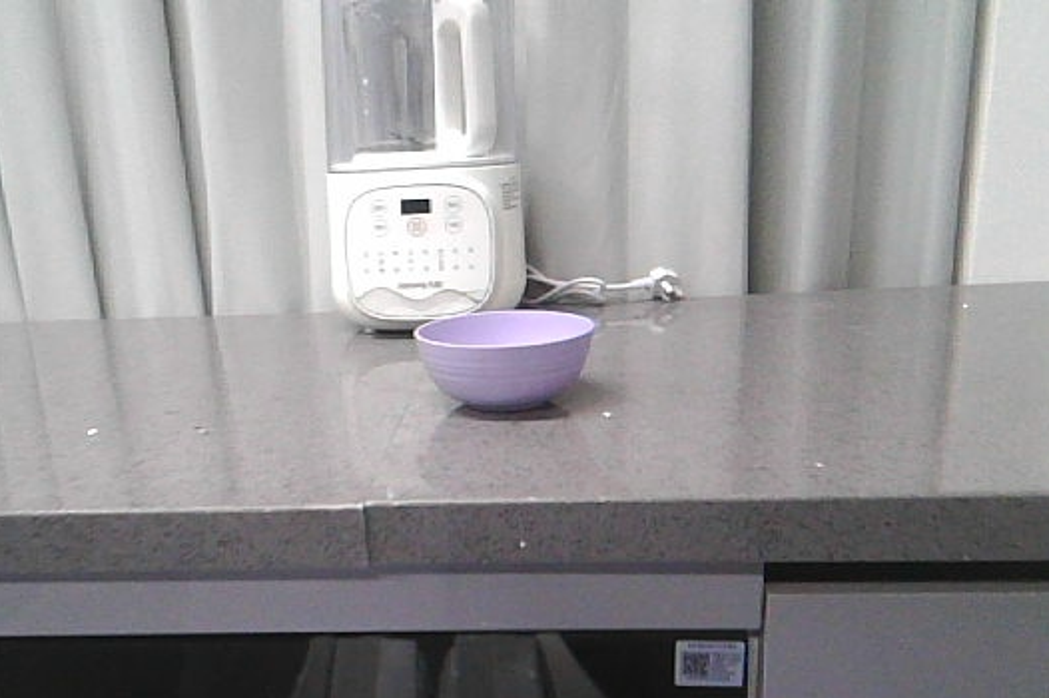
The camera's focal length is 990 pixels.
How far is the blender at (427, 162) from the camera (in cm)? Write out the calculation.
True span ≈ 18.5 cm
Opposite edges: (328, 168), (513, 157)
Apparent span = sqrt((513 - 328)^2 + (168 - 157)^2) = 185 px
Distance from the camera = focal length * true span / apparent span = 990 * 18.5 / 185 = 99.0 cm
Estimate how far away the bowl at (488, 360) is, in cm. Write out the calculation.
True span ≈ 11.8 cm
Opposite edges: (421, 360), (585, 360)
Apparent span = 585 - 421 = 164 px
Distance from the camera = focal length * true span / apparent span = 990 * 11.8 / 164 = 71.2 cm
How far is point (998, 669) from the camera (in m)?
0.563
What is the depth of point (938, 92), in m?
1.068
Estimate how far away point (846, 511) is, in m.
0.538
